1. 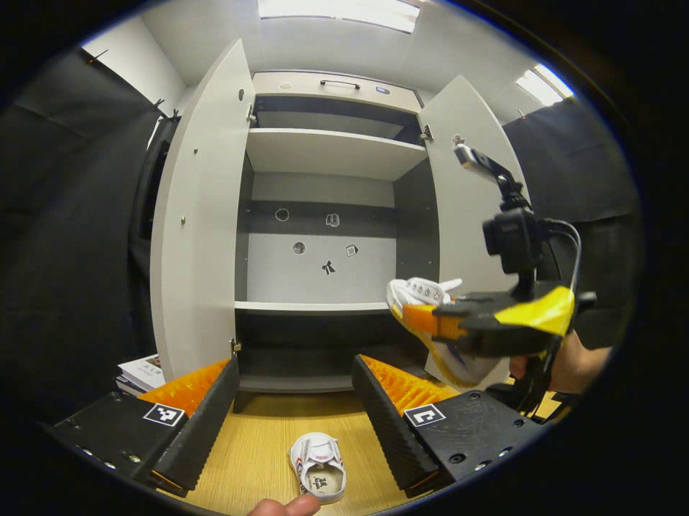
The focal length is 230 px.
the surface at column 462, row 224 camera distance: 411 mm
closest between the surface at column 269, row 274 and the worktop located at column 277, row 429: The worktop located at column 277, row 429
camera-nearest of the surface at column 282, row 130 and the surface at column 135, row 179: The surface at column 282, row 130
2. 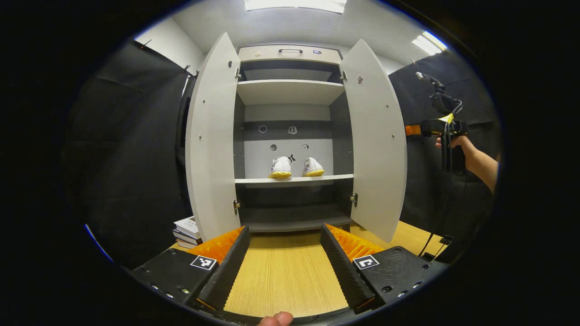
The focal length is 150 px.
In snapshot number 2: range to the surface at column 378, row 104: 308 mm
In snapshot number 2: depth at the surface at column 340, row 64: 458 mm
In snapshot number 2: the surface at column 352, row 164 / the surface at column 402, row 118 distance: 303 mm
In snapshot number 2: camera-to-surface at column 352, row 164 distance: 519 mm
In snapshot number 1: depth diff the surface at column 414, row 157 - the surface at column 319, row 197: -151 mm
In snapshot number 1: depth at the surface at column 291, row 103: 480 mm
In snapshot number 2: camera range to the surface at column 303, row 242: 531 mm
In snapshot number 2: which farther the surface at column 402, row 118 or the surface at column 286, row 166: The surface at column 286, row 166
